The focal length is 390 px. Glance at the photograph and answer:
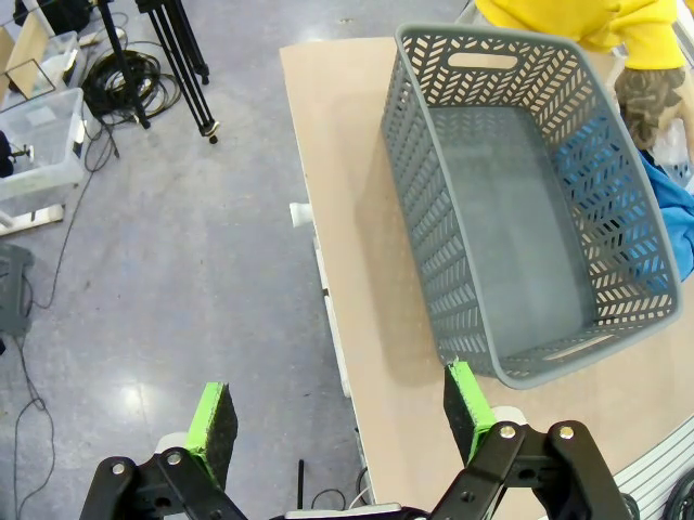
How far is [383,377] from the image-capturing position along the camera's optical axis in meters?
0.347

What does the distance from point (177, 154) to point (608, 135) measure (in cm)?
135.9

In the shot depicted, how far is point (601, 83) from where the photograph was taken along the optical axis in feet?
1.027

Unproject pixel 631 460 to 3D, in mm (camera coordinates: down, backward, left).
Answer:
(245, -346, -352)

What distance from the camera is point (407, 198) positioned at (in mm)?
365

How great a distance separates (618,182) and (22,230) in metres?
1.788

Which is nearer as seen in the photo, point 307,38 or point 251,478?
point 251,478

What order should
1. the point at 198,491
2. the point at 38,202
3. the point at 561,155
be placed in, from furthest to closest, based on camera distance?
1. the point at 38,202
2. the point at 561,155
3. the point at 198,491

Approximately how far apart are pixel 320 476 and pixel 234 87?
4.733 feet

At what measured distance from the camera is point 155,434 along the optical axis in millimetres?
1077

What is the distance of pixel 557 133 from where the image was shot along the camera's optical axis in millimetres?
398

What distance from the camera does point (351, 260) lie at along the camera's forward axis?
1.216 ft

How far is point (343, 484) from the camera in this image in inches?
43.39

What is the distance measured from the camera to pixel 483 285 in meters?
0.373

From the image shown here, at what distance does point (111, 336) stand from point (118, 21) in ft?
5.187

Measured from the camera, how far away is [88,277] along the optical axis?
117.6cm

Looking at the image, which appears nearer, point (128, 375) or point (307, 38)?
point (128, 375)

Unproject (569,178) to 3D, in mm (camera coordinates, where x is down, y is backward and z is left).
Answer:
(-97, -394, -257)

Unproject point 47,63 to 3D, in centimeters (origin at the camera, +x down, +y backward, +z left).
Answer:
(-92.0, -125.5, 137.8)

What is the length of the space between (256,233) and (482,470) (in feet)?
4.091

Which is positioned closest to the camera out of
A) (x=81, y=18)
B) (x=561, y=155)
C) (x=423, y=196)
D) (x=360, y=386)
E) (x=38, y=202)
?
(x=423, y=196)

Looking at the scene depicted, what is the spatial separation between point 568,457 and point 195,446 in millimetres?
97
